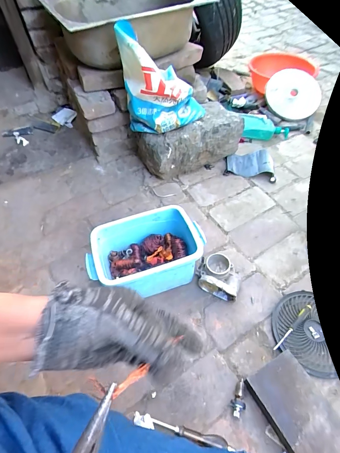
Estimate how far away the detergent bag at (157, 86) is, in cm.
85.9
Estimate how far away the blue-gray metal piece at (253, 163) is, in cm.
105.5
